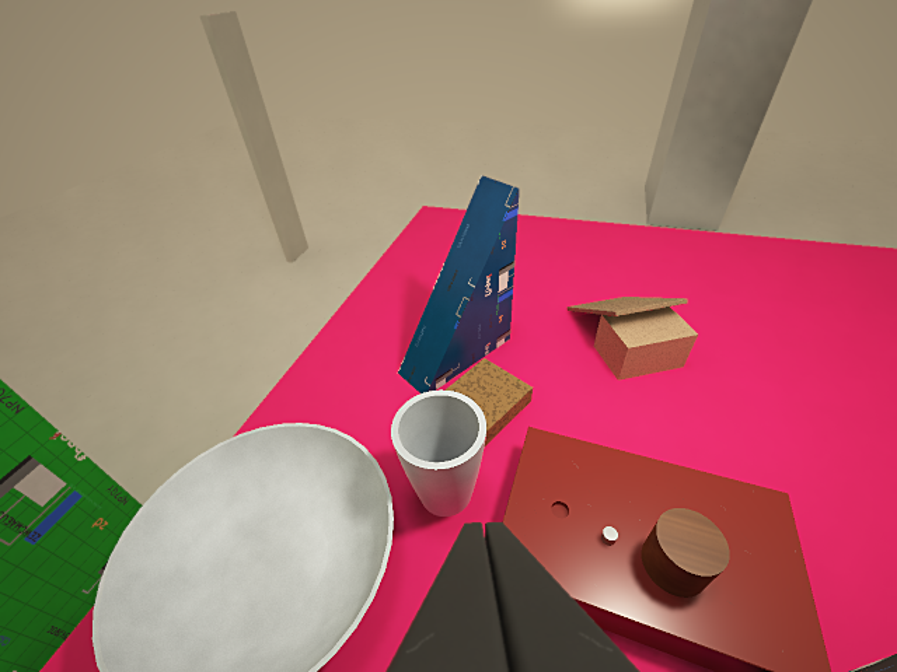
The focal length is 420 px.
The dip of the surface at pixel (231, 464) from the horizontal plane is 56 degrees.
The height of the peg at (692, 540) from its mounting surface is 3.5 centimetres.
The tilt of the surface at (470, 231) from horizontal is 54 degrees.
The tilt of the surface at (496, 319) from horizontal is 90 degrees.
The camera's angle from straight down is 49 degrees.
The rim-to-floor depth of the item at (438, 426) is 8.7 centimetres.
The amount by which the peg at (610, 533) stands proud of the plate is 0.8 centimetres.
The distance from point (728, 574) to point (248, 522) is 33.8 centimetres.
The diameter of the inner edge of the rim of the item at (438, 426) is 5.5 centimetres.
